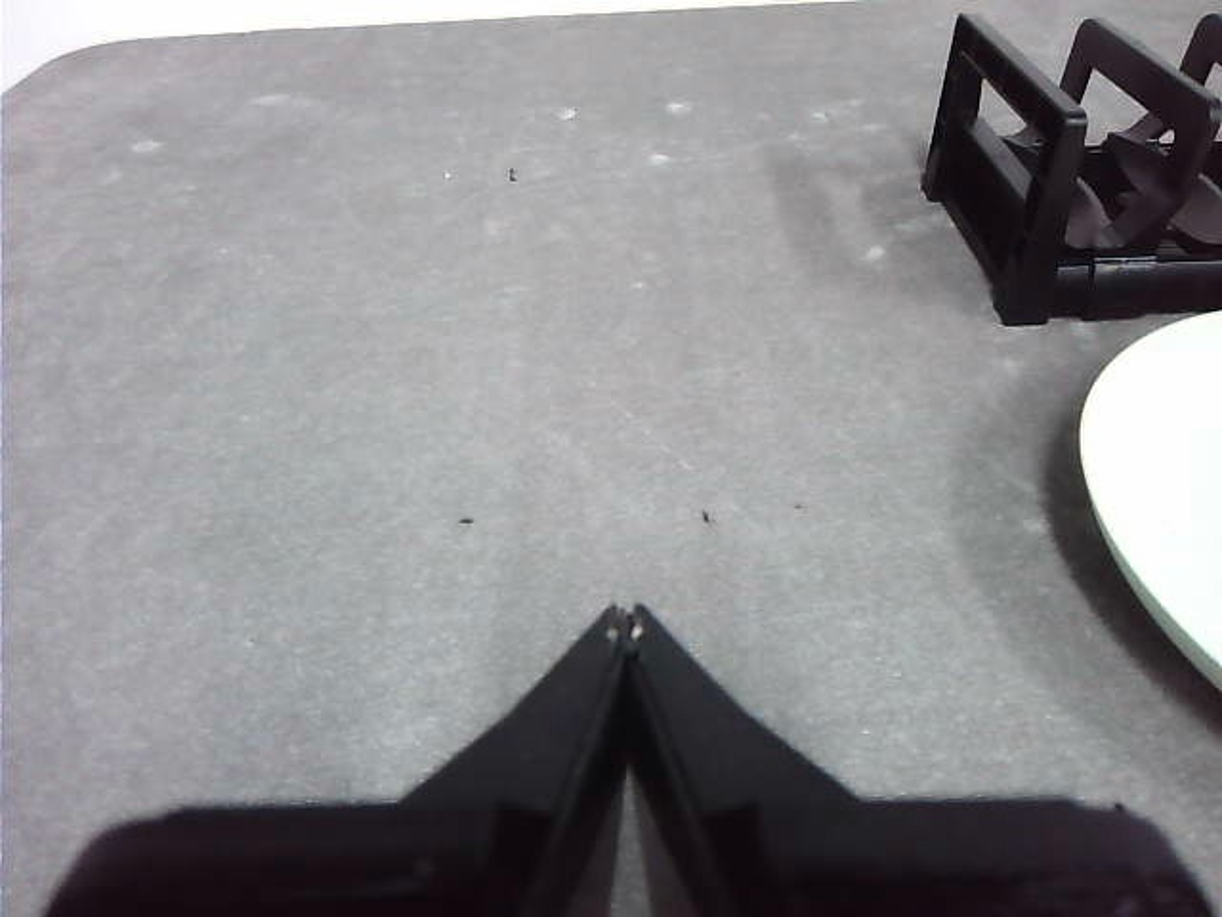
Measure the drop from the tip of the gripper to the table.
7.6 cm
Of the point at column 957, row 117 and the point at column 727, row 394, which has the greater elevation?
The point at column 957, row 117
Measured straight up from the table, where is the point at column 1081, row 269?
1.9 cm
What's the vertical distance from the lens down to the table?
18.5 cm
